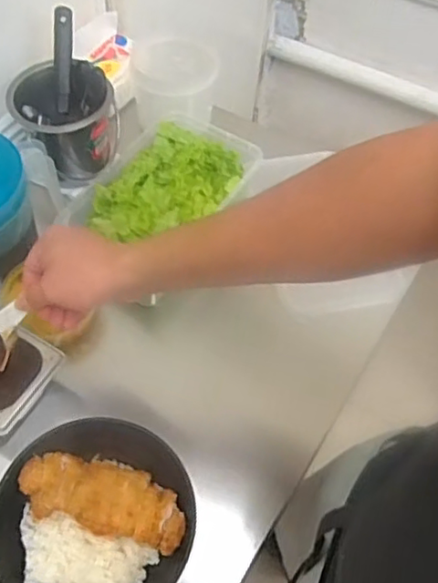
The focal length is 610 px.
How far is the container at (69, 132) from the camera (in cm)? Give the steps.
Opposite edges: (74, 58), (73, 181)
Actual span ≈ 16.3 cm
Span in pixels = √((74 - 73)² + (181 - 58)²) = 123 px
Depth = focal length × actual span / span in pixels = 610 × 16.3 / 123 = 80.8 cm
